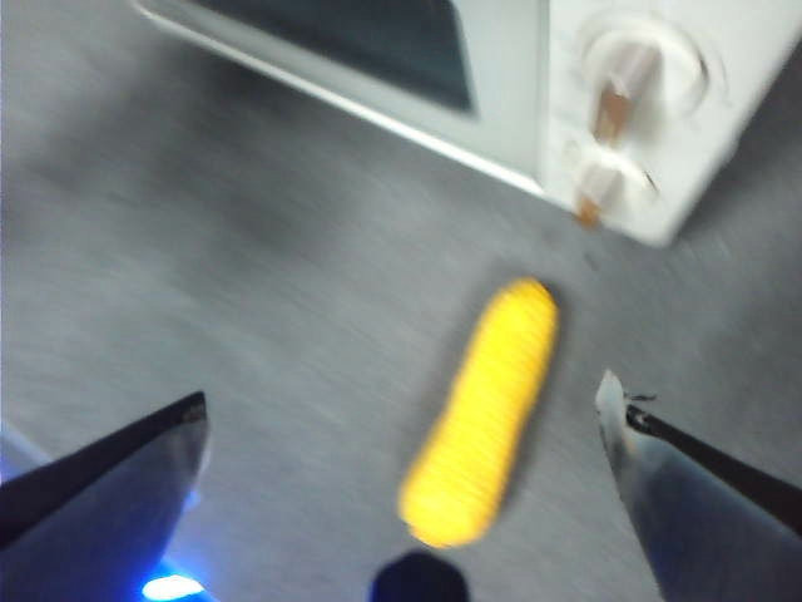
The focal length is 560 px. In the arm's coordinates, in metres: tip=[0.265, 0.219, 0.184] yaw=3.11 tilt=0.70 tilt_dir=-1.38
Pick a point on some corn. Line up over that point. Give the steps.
Corn: pixel (483, 415)
Spot straight below the gripper: (464, 444)
Offset right in the picture ~ 0.011 m
Offset up in the picture ~ 0.013 m
Picture right, in the arm's axes = (cos(yaw), sin(yaw)) = (cos(3.11), sin(3.11)) = (-1.000, 0.032)
Picture up, in the arm's axes = (-sin(yaw), cos(yaw)) = (-0.032, -1.000)
Move = offset right * picture right + offset up * picture up = 0.011 * (-1.000, 0.032) + 0.013 * (-0.032, -1.000) = (-0.011, -0.013) m
Goal = tip + move = (0.265, 0.219) + (-0.011, -0.013) = (0.254, 0.206) m
Length of the move = sqrt((-0.011)**2 + (-0.013)**2) = 0.017 m
Already lined up (within 0.02 m)? 0.017 < 0.02, so yes
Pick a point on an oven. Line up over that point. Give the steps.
Oven: pixel (602, 75)
Spot straight below the gripper: (464, 444)
Offset right in the picture ~ 0.052 m
Offset up in the picture ~ 0.091 m
Picture right, in the arm's axes = (cos(yaw), sin(yaw)) = (cos(3.11), sin(3.11)) = (-1.000, 0.032)
Picture up, in the arm's axes = (-sin(yaw), cos(yaw)) = (-0.032, -1.000)
Move = offset right * picture right + offset up * picture up = 0.052 * (-1.000, 0.032) + 0.091 * (-0.032, -1.000) = (-0.055, -0.089) m
Goal = tip + move = (0.265, 0.219) + (-0.055, -0.089) = (0.210, 0.130) m
Length of the move = sqrt((-0.055)**2 + (-0.089)**2) = 0.105 m
Already lined up (within 0.02 m)? 0.105 >= 0.02, so no
